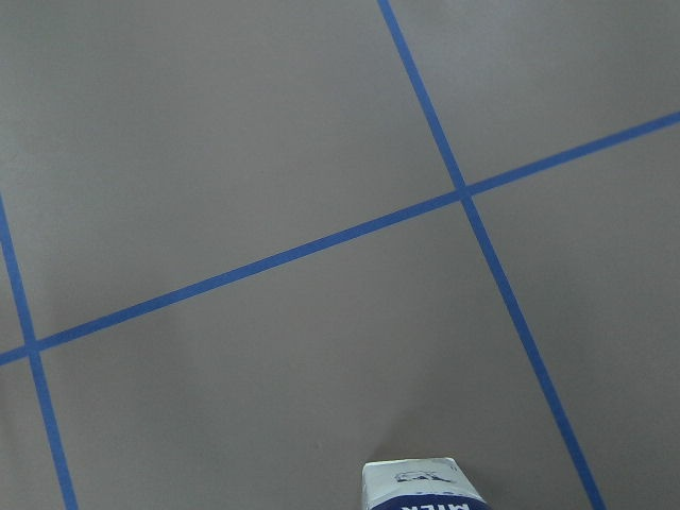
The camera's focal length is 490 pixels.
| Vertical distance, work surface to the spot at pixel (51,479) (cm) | 0 |
